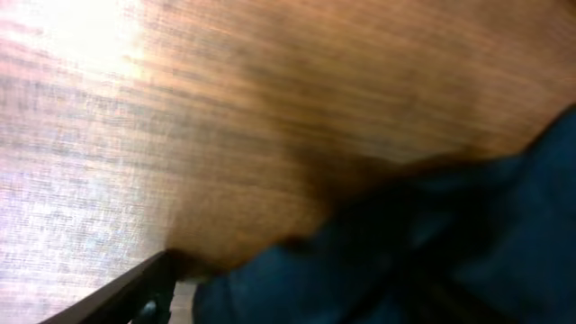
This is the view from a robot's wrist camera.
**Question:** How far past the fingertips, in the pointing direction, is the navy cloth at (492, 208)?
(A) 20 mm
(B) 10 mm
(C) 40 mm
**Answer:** (A)

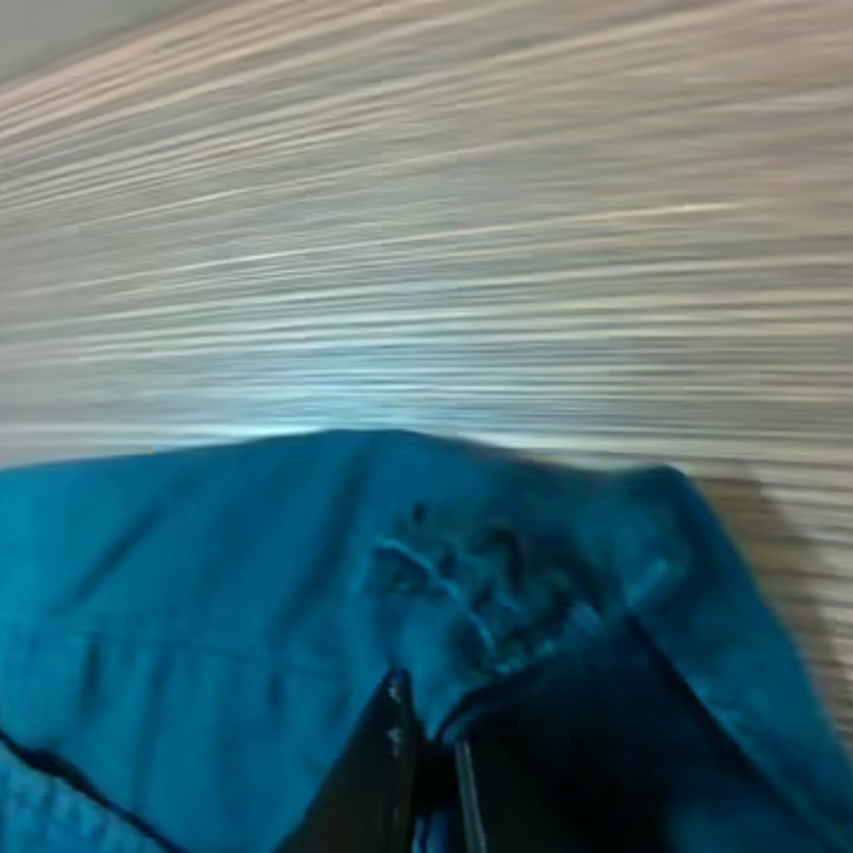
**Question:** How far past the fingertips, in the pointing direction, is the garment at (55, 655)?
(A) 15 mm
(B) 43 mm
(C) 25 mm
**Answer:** (B)

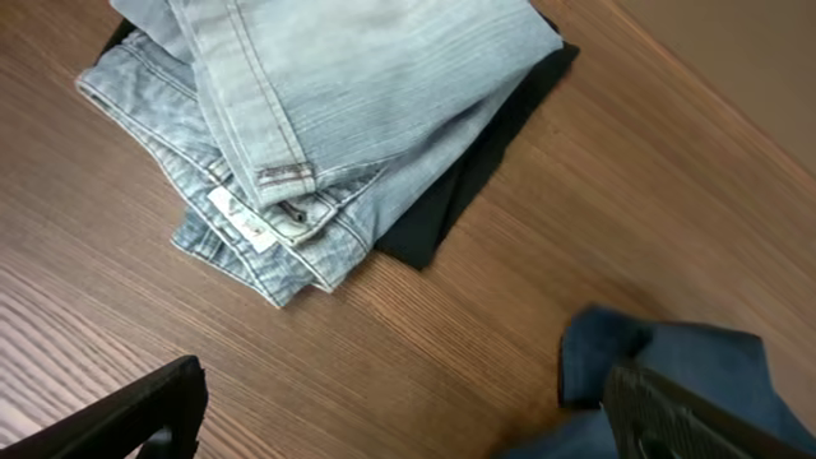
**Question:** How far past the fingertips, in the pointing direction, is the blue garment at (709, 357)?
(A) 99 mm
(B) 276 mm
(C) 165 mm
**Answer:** (C)

